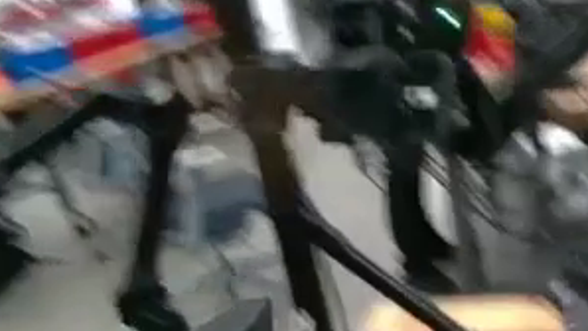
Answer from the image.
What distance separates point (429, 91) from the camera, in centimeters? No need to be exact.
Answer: Roughly 43 centimeters.
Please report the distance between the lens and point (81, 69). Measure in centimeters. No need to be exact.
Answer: Roughly 412 centimeters.
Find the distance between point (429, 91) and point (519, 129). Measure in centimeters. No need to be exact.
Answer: Roughly 15 centimeters.
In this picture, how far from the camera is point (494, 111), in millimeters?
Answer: Roughly 520 millimeters.
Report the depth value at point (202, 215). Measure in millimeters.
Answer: Roughly 2431 millimeters.
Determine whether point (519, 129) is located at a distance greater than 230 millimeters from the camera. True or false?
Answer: True.
